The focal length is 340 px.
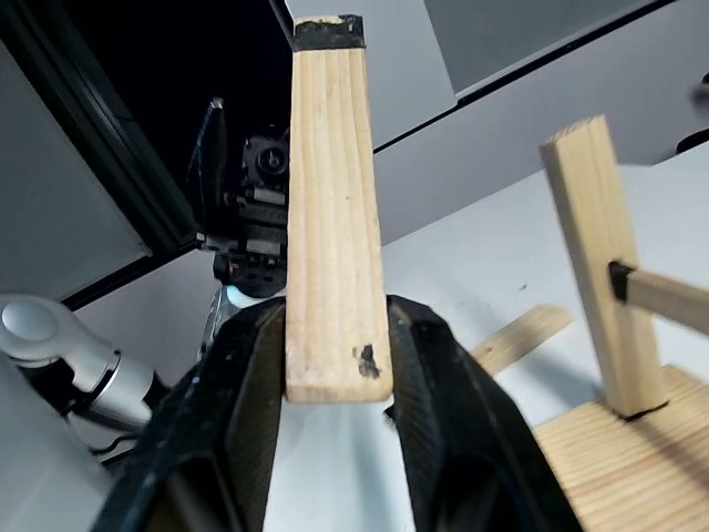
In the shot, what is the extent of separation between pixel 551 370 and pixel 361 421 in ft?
0.689

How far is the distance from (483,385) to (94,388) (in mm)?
385

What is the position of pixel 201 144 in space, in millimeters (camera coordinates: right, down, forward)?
(-78, -75, 180)

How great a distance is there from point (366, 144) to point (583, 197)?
0.168 m

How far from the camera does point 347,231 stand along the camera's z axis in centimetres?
10.6

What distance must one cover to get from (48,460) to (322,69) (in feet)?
1.109

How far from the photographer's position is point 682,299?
181mm

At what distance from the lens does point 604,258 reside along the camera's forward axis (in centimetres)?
21.7

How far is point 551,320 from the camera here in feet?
1.271

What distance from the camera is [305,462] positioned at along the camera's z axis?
385 millimetres

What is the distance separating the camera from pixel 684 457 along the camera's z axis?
0.211 metres

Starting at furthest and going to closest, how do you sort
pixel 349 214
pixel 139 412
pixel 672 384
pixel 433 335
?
pixel 139 412 → pixel 672 384 → pixel 349 214 → pixel 433 335

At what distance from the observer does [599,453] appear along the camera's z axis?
236 millimetres

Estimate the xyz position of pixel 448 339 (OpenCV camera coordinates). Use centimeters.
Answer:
(2.2, 1.2, 7.4)

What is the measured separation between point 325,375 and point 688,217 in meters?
0.574

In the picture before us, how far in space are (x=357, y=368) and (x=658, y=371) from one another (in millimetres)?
263

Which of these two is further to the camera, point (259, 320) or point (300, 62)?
point (300, 62)

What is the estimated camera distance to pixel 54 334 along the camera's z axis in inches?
11.23

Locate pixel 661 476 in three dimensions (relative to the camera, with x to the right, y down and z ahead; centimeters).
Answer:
(19.8, 12.0, 20.8)

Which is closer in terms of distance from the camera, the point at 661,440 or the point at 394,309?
the point at 394,309

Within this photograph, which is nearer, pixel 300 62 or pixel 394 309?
pixel 394 309

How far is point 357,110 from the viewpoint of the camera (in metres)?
0.120

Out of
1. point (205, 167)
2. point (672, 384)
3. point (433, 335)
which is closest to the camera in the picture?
point (433, 335)
